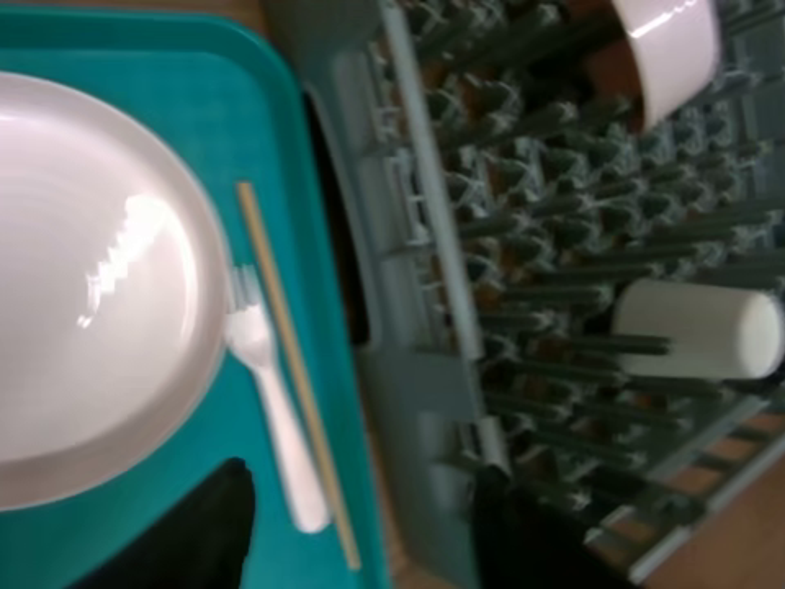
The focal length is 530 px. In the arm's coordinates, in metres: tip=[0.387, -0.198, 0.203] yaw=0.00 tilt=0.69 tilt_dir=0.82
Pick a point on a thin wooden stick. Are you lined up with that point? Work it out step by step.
Thin wooden stick: pixel (249, 202)
Where the gripper would land if lowered vertically: (171, 370)
Error right in the picture ≈ 0.040 m
Error up in the picture ≈ 0.090 m
Picture right, in the arm's axes = (cos(yaw), sin(yaw)) = (cos(0.00), sin(0.00)) = (1.000, 0.000)
Picture up, in the arm's axes = (-sin(yaw), cos(yaw)) = (0.000, 1.000)
Move = error right × picture right + error up × picture up = 0.040 × (1.000, 0.000) + 0.090 × (0.000, 1.000) = (0.040, 0.090) m
Target = tip + move = (0.387, -0.198) + (0.040, 0.090) = (0.427, -0.108) m
Distance to move = √(0.040² + 0.090²) = 0.098 m
Lined up (within 0.02 m)? 0.098 ≥ 0.02, so no
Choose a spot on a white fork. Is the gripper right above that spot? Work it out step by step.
White fork: pixel (249, 332)
Where the gripper would land if lowered vertically: (171, 370)
Error right in the picture ≈ 0.041 m
Error up in the picture ≈ 0.018 m
Picture right, in the arm's axes = (cos(yaw), sin(yaw)) = (cos(0.00), sin(0.00)) = (1.000, 0.000)
Picture up, in the arm's axes = (-sin(yaw), cos(yaw)) = (0.000, 1.000)
Move = error right × picture right + error up × picture up = 0.041 × (1.000, 0.000) + 0.018 × (0.000, 1.000) = (0.041, 0.018) m
Target = tip + move = (0.387, -0.198) + (0.041, 0.018) = (0.428, -0.180) m
Distance to move = √(0.041² + 0.018²) = 0.045 m
Lined up (within 0.02 m)? 0.045 ≥ 0.02, so no
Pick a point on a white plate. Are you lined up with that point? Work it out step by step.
White plate: pixel (33, 259)
Where the gripper would land if lowered vertically: (171, 370)
Error right in the picture ≈ -0.062 m
Error up in the picture ≈ 0.054 m
Picture right, in the arm's axes = (cos(yaw), sin(yaw)) = (cos(0.00), sin(0.00)) = (1.000, 0.000)
Picture up, in the arm's axes = (-sin(yaw), cos(yaw)) = (0.000, 1.000)
Move = error right × picture right + error up × picture up = -0.062 × (1.000, 0.000) + 0.054 × (0.000, 1.000) = (-0.062, 0.054) m
Target = tip + move = (0.387, -0.198) + (-0.062, 0.054) = (0.325, -0.144) m
Distance to move = √((-0.062)² + 0.054²) = 0.082 m
Lined up (within 0.02 m)? 0.082 ≥ 0.02, so no
